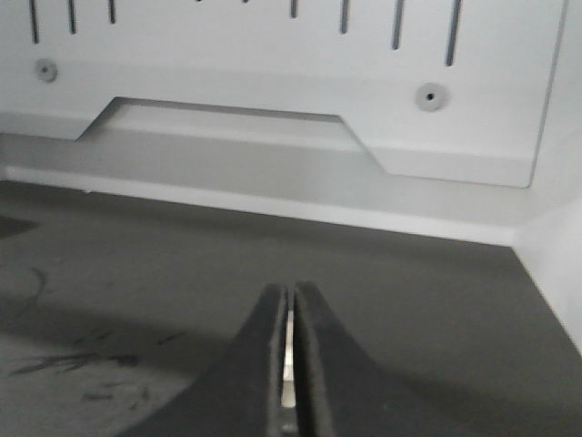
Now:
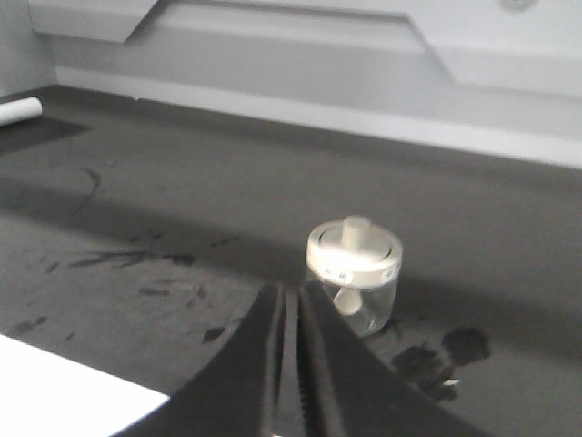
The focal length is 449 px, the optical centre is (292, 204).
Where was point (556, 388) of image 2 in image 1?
out of view
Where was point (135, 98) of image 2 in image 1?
[87, 191]
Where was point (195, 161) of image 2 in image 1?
[144, 255]
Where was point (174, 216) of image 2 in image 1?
[120, 314]
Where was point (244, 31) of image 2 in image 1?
[193, 130]
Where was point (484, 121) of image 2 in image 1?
[414, 207]
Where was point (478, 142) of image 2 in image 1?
[411, 225]
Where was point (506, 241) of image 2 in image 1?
[436, 322]
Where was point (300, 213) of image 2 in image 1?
[246, 304]
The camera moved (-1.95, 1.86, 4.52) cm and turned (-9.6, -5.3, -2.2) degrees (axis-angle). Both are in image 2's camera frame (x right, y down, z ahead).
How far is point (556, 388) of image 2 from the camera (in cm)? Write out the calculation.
Same point in image 1: out of view, so can't triangulate
Estimated depth ≈ 36.1 cm
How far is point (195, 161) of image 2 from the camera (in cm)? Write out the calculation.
Same point in image 1: (144, 255)
Lens distortion: small
With the camera's turn undone = (144, 255) rotated by (9.6, 5.3, 2.2) degrees = (189, 174)
Parallax in y = 174 - 161 = 13 px
Pixels from centre = 174 - 204 = -30 px
Depth = (focal length · move down - pixels from centre · move ahead) / parallax = (449 · 1.86 - (-30) · 4.52) / 13 = (835.14 - (-135.6)) / 13 = 970.74 / 13 = 74.7 cm
